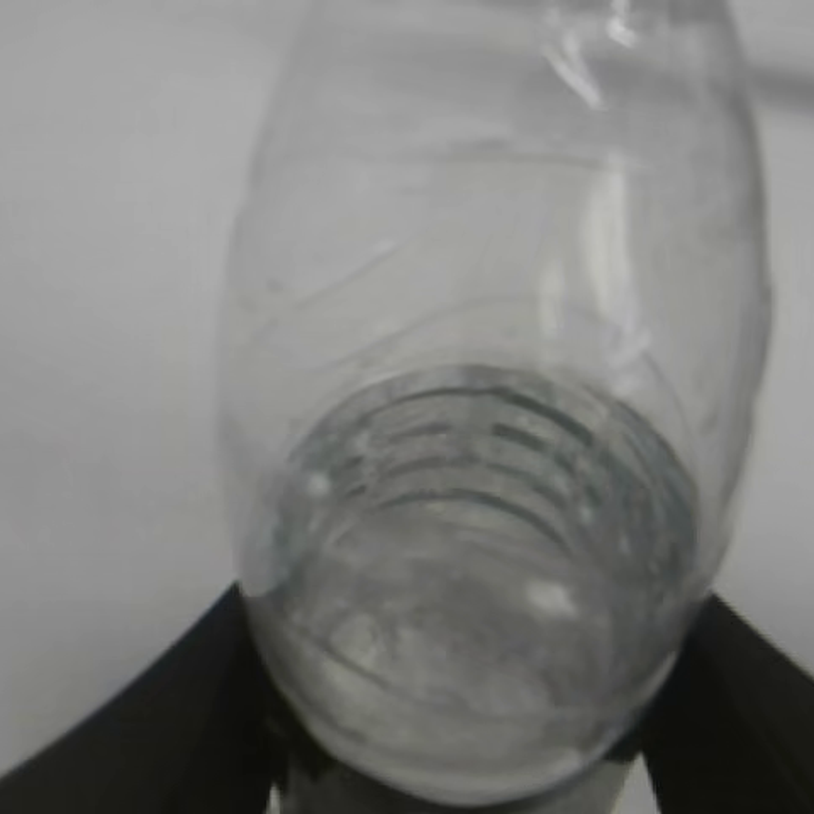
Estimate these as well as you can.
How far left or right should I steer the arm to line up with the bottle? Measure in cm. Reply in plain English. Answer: Probably 1.3 centimetres right.
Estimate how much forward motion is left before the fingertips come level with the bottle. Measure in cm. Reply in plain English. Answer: The bottle is 16.1 centimetres ahead.
